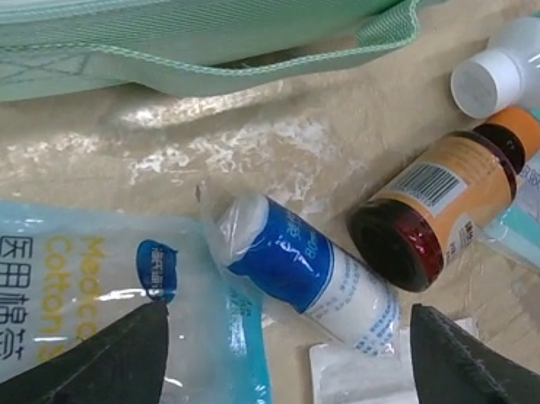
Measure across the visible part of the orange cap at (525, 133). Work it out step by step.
Actual size ~ 2.5 cm
Endpoints: (501, 112), (539, 146)
Size in pixels = sqrt((539 - 501)**2 + (146 - 112)**2) = 51 px
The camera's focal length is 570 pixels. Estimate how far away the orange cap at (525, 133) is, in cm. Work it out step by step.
Distance = focal length * actual size / size in pixels = 570 * 2.5 / 51 = 27.9 cm
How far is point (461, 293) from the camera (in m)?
0.29
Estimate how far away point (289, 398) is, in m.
0.24
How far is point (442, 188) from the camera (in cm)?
23.3
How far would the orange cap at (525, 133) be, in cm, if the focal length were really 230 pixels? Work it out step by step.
Distance = focal length * actual size / size in pixels = 230 * 2.5 / 51 = 11.3 cm
